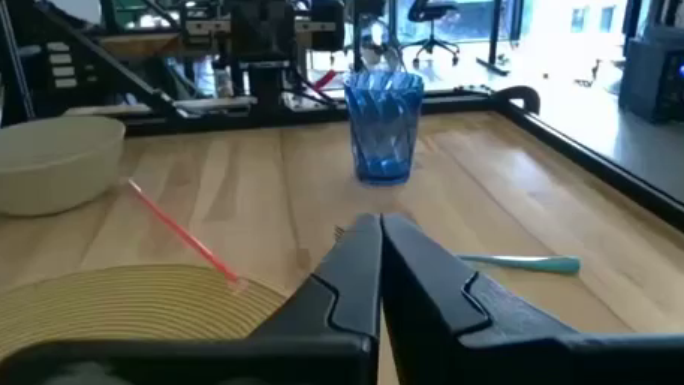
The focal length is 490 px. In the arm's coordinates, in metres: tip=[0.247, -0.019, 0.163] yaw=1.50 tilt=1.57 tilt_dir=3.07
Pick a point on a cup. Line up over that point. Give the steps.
Cup: pixel (382, 92)
Going straight down, the gripper lands: below the picture
Offset right in the picture: about 0.028 m
Offset up in the picture: about 0.409 m
Picture right, in the arm's axes = (cos(yaw), sin(yaw)) = (cos(1.50), sin(1.50)) = (0.071, 0.997)
Picture up, in the arm's axes = (-sin(yaw), cos(yaw)) = (-0.997, 0.071)
Move = offset right * picture right + offset up * picture up = 0.028 * (0.071, 0.997) + 0.409 * (-0.997, 0.071) = (-0.406, 0.057) m
Target = tip + move = (0.247, -0.019) + (-0.406, 0.057) = (-0.159, 0.038) m
Length of the move = sqrt((-0.406)^2 + 0.057^2) = 0.410 m
Already lined up (within 0.02 m)? 0.410 >= 0.02, so no
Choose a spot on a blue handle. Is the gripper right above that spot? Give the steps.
Blue handle: pixel (551, 264)
Going straight down, the gripper lands: below the picture
Offset right in the picture: about 0.150 m
Offset up in the picture: about 0.244 m
Picture right, in the arm's axes = (cos(yaw), sin(yaw)) = (cos(1.50), sin(1.50)) = (0.071, 0.997)
Picture up, in the arm's axes = (-sin(yaw), cos(yaw)) = (-0.997, 0.071)
Move = offset right * picture right + offset up * picture up = 0.150 * (0.071, 0.997) + 0.244 * (-0.997, 0.071) = (-0.233, 0.167) m
Target = tip + move = (0.247, -0.019) + (-0.233, 0.167) = (0.014, 0.148) m
Length of the move = sqrt((-0.233)^2 + 0.167^2) = 0.287 m
Lined up (within 0.02 m)? 0.287 >= 0.02, so no
